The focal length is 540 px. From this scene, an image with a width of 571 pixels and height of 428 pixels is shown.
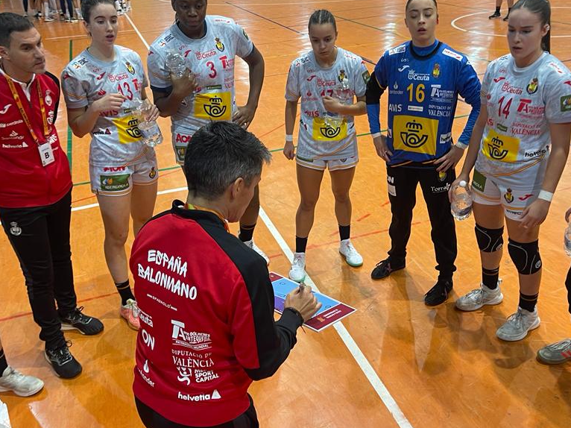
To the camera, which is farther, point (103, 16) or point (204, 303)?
point (103, 16)

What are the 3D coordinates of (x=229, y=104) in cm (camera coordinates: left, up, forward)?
(41, 81, 403)

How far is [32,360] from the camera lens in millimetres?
3732

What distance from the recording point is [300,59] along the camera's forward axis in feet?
13.1

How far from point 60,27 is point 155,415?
55.9ft

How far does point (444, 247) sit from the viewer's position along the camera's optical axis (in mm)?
3892

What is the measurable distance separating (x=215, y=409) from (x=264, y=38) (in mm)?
11793

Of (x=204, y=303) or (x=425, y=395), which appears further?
(x=425, y=395)

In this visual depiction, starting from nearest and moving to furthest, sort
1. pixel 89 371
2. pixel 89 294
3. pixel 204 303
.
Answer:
pixel 204 303 < pixel 89 371 < pixel 89 294

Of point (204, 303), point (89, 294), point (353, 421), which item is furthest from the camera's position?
point (89, 294)

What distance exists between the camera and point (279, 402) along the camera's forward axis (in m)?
3.22

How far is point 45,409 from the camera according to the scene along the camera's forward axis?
10.8 ft

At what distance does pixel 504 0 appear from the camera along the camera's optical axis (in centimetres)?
1559

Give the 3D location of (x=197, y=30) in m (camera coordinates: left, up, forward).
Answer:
(0.60, 1.27, 3.78)

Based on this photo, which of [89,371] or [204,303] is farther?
[89,371]

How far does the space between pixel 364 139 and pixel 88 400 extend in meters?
4.71

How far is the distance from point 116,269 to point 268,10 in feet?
46.2

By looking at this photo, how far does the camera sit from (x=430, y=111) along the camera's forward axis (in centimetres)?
355

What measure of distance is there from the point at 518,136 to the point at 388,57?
1.06m

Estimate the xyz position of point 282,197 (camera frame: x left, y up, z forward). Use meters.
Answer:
(0.03, 0.17, 5.69)

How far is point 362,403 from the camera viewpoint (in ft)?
10.3

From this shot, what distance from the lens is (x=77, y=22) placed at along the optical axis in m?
17.1

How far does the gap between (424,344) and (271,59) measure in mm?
8303
